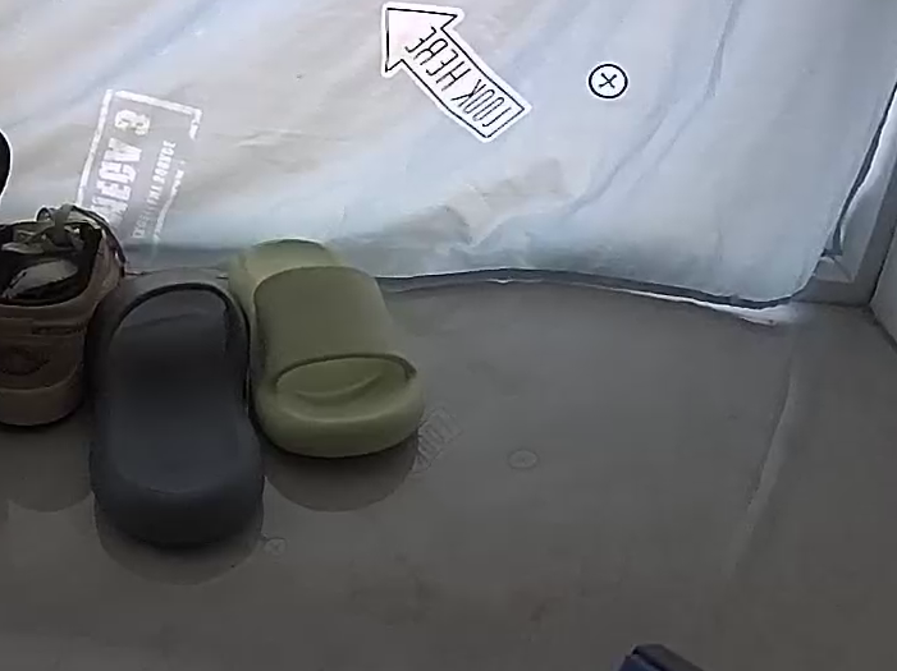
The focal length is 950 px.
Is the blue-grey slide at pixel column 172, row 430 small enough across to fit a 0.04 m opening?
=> No.
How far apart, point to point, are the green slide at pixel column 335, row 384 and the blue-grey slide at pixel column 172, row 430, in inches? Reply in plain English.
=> distance from the green slide at pixel column 335, row 384 to the blue-grey slide at pixel column 172, row 430 is roughly 4.4 in
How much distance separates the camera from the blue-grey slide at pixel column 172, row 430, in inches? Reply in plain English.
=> The range from the camera to the blue-grey slide at pixel column 172, row 430 is 22.2 in.
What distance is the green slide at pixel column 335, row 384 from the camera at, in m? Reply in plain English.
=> The camera sees the green slide at pixel column 335, row 384 at a depth of 0.605 m.
